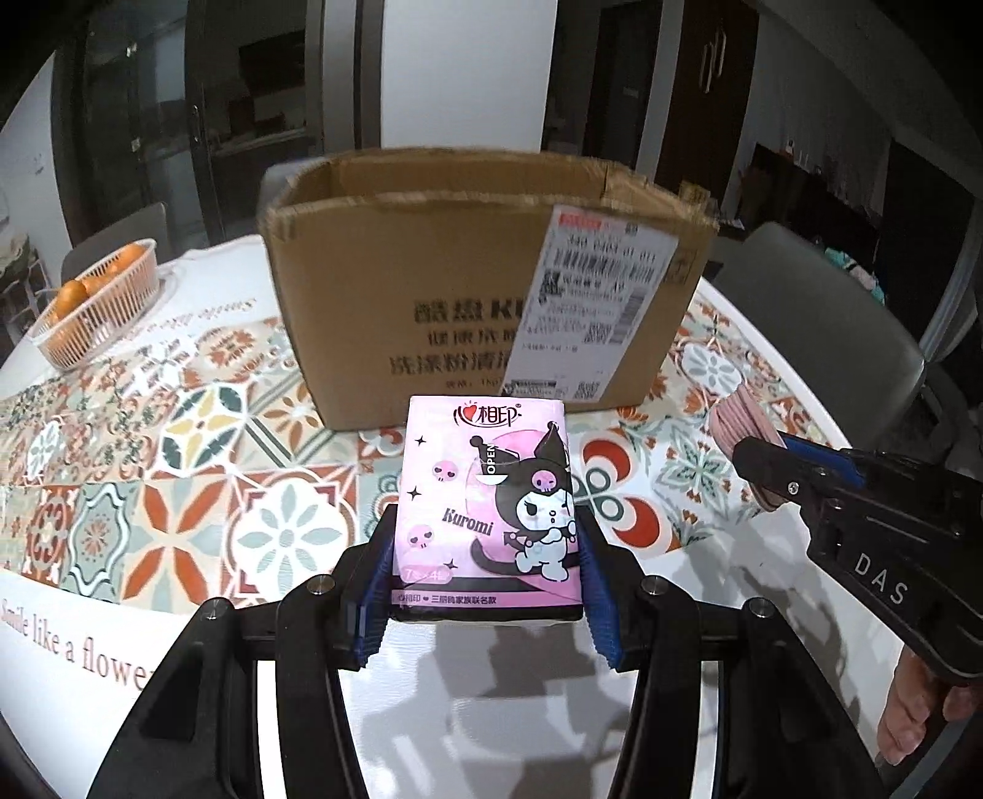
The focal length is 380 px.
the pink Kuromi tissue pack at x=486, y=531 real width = 0.047 meters.
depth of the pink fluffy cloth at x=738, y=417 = 0.140 meters.
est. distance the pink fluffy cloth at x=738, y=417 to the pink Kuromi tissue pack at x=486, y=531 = 0.124 meters.
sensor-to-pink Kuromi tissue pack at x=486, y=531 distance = 0.094 meters.
